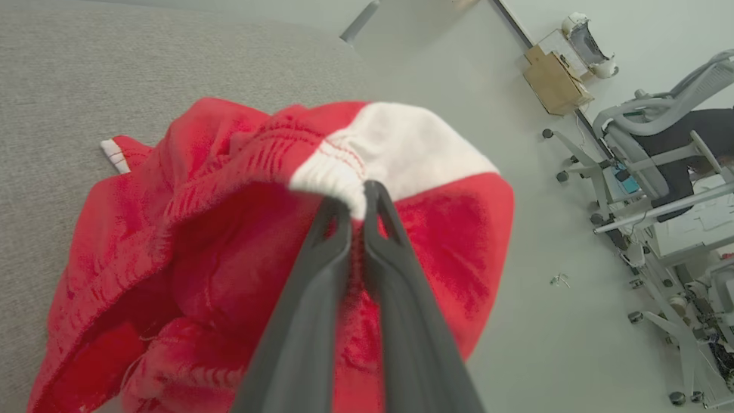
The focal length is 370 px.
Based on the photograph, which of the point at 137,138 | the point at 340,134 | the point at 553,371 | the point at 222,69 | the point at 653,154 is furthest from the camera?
the point at 653,154

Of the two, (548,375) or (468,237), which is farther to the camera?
(548,375)

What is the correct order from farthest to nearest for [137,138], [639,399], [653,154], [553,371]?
[653,154]
[639,399]
[553,371]
[137,138]

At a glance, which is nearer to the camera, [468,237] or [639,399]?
[468,237]

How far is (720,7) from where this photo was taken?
2.802 metres

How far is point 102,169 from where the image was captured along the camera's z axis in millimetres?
231

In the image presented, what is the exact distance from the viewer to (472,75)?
2.415 metres

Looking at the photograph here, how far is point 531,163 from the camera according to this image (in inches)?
93.20

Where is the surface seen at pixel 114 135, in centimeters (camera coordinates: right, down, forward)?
(-17.9, -5.0, 24.6)

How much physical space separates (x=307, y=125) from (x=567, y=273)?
2.137m

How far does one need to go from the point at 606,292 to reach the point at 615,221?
53.3 cm

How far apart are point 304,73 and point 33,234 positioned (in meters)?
0.328

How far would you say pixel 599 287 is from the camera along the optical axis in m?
2.130

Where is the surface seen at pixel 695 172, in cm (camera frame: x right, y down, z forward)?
(174.7, -18.3, 201.1)

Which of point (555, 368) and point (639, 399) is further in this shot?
point (639, 399)

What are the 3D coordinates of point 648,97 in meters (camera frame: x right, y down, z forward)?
(1.587, -0.613, 2.097)

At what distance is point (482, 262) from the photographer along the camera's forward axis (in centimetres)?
11.1

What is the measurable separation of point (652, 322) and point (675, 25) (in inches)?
94.97

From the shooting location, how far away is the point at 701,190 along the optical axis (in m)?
2.076

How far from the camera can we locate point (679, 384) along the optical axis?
2279mm

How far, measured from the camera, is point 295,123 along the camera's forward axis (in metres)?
0.100

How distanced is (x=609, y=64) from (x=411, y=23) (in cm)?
219.6

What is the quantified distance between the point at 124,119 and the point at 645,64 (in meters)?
4.065
